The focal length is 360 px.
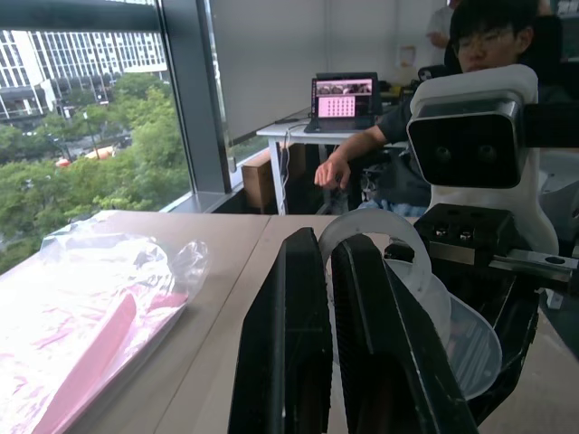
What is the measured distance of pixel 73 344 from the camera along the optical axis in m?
0.370

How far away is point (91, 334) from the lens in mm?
380

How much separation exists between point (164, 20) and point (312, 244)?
1.324 metres

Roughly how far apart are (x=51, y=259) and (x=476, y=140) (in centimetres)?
58.4

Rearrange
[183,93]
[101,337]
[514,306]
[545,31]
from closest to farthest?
[514,306], [101,337], [545,31], [183,93]

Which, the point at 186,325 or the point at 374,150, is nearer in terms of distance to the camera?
the point at 186,325

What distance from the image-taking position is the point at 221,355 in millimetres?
371

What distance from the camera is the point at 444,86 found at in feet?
0.502

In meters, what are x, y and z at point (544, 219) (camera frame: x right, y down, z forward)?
(0.115, 0.000, 0.164)

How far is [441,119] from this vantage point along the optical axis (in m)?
0.144

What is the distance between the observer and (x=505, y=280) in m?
0.139

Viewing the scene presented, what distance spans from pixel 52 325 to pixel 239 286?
0.216 meters

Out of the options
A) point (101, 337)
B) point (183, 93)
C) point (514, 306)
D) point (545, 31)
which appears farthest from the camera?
point (183, 93)

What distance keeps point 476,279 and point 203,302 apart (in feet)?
1.187

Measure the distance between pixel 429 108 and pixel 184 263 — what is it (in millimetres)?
424

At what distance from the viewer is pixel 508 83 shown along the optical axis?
13.6 centimetres

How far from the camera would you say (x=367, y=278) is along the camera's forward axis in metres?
0.071

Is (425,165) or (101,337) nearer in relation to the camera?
(425,165)

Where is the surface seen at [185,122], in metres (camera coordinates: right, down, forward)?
(-0.374, -0.337, 1.265)

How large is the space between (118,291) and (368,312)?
1.456 ft

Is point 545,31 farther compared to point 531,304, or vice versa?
point 545,31

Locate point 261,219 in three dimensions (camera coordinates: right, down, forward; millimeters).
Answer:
(-54, 2, 660)

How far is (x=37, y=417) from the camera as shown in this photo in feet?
0.961
